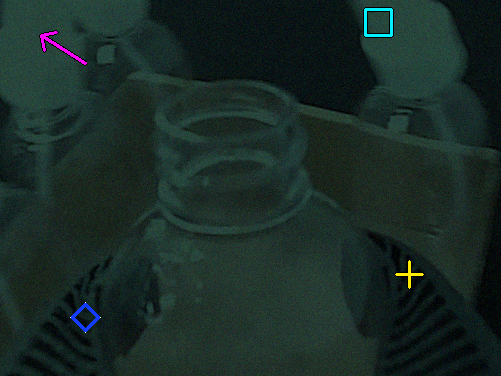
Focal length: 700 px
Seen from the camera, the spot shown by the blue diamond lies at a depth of 11 cm.
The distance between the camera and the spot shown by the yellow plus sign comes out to 11 cm.
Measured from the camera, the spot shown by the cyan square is 18 cm away.
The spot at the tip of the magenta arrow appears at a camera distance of 19 cm.
